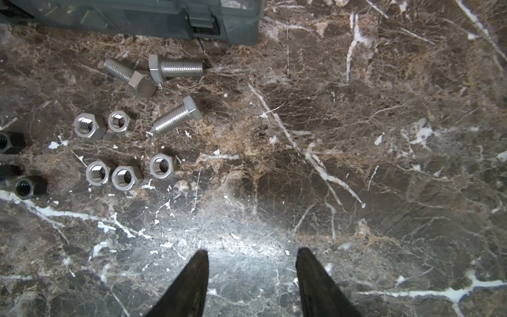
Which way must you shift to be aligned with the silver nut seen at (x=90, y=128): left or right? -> Looks like left.
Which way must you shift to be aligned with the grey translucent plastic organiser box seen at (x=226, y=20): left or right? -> Looks like left.
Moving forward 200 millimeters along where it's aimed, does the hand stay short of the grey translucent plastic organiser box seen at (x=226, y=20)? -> No.
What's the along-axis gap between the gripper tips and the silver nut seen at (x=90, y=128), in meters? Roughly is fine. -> Close to 0.12 meters.
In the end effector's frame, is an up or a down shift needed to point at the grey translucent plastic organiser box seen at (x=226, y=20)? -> You'd move up.
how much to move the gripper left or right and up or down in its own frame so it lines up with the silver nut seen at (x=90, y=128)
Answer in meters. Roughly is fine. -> Shift 0.18 meters to the left and 0.03 meters up.
